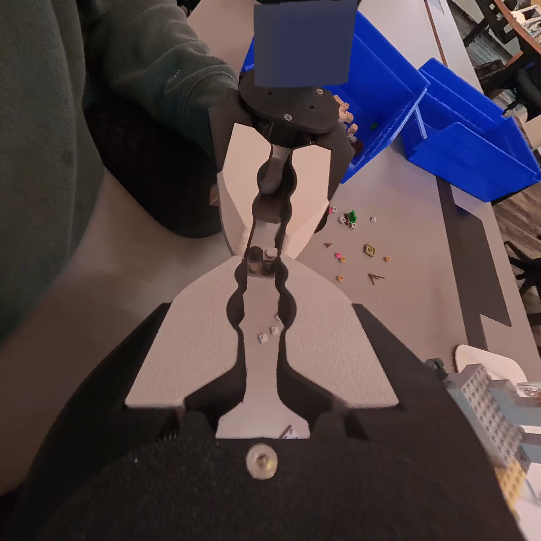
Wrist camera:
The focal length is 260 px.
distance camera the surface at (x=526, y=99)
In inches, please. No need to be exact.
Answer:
118 in
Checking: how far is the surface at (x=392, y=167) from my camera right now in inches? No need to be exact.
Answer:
21 in
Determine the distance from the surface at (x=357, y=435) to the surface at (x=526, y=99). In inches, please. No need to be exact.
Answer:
174 in
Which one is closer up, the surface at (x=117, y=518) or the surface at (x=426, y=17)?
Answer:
the surface at (x=117, y=518)
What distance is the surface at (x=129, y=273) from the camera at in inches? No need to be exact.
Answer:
9 in
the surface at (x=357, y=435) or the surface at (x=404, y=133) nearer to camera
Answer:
the surface at (x=357, y=435)
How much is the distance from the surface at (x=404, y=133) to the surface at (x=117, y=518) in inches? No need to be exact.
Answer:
28 in
